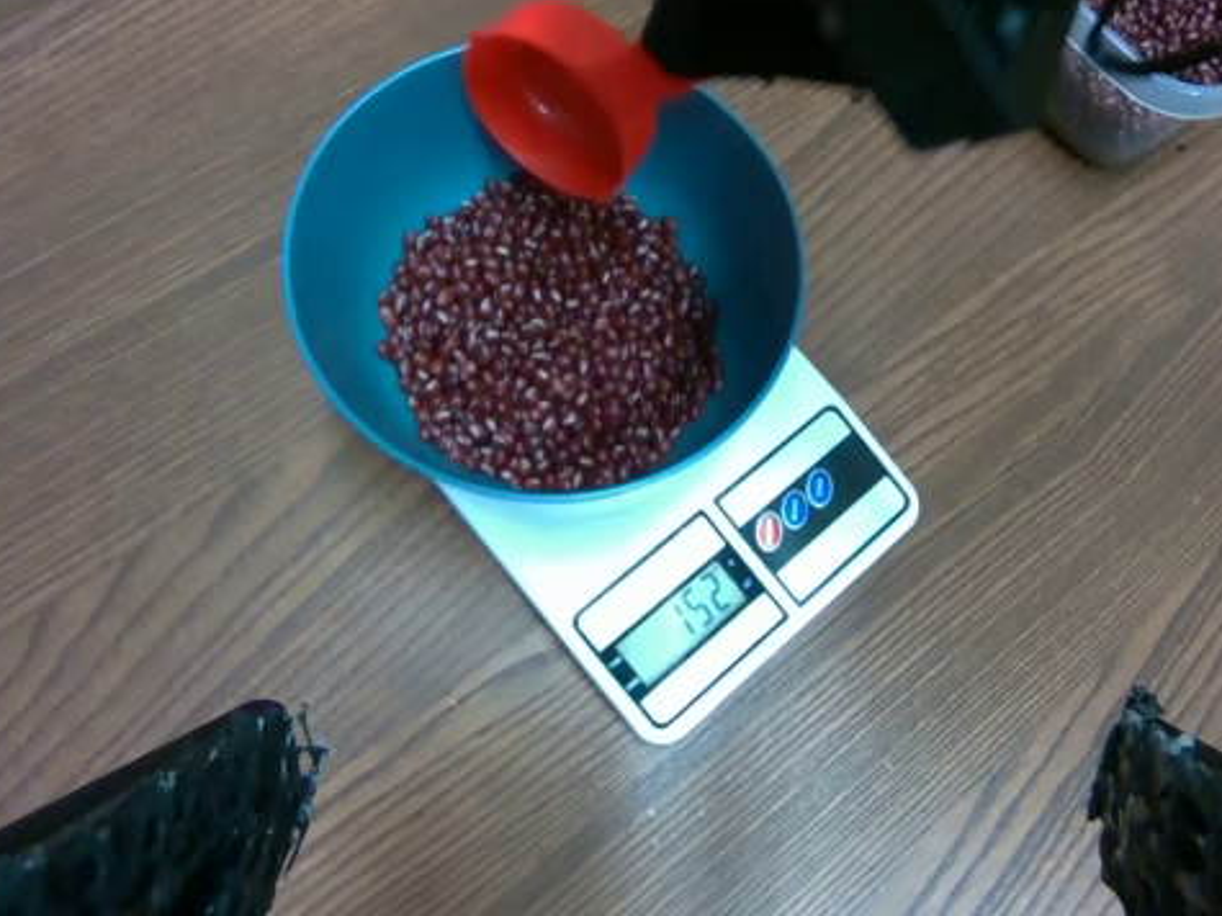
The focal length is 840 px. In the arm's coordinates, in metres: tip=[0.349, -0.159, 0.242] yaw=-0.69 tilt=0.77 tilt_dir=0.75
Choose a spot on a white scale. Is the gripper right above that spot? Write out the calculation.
White scale: at (675, 577)
Going straight down, the gripper lands at: (626, 731)
Gap right in the image ≈ 0.016 m
Gap up in the image ≈ 0.057 m
Image right, in the arm's axes = (cos(yaw), sin(yaw)) = (cos(-0.69), sin(-0.69)) = (0.771, -0.637)
Image up, in the arm's axes = (-sin(yaw), cos(yaw)) = (0.637, 0.771)
Move = gap right × image right + gap up × image up = 0.016 × (0.771, -0.637) + 0.057 × (0.637, 0.771) = (0.049, 0.034) m
New position = tip + move = (0.349, -0.159) + (0.049, 0.034) = (0.398, -0.125) m
Length of the move = √(0.049² + 0.034²) = 0.060 m
Lined up (within 0.02 m)? 0.060 ≥ 0.02, so no
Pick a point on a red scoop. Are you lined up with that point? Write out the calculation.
Red scoop: at (567, 83)
Going straight down, the gripper lands at: (626, 731)
Gap right in the image ≈ -0.031 m
Gap up in the image ≈ 0.200 m
Image right, in the arm's axes = (cos(yaw), sin(yaw)) = (cos(-0.69), sin(-0.69)) = (0.771, -0.637)
Image up, in the arm's axes = (-sin(yaw), cos(yaw)) = (0.637, 0.771)
Move = gap right × image right + gap up × image up = -0.031 × (0.771, -0.637) + 0.200 × (0.637, 0.771) = (0.103, 0.174) m
New position = tip + move = (0.349, -0.159) + (0.103, 0.174) = (0.452, 0.015) m
Length of the move = √(0.103² + 0.174²) = 0.202 m
Lined up (within 0.02 m)? 0.202 ≥ 0.02, so no
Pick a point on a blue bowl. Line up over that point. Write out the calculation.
Blue bowl: at (407, 158)
Going straight down, the gripper lands at: (626, 731)
Gap right in the image ≈ -0.090 m
Gap up in the image ≈ 0.198 m
Image right, in the arm's axes = (cos(yaw), sin(yaw)) = (cos(-0.69), sin(-0.69)) = (0.771, -0.637)
Image up, in the arm's axes = (-sin(yaw), cos(yaw)) = (0.637, 0.771)
Move = gap right × image right + gap up × image up = -0.090 × (0.771, -0.637) + 0.198 × (0.637, 0.771) = (0.057, 0.210) m
New position = tip + move = (0.349, -0.159) + (0.057, 0.210) = (0.406, 0.051) m
Length of the move = √(0.057² + 0.210²) = 0.218 m
Lined up to begin with (within 0.02 m)? 0.218 ≥ 0.02, so no
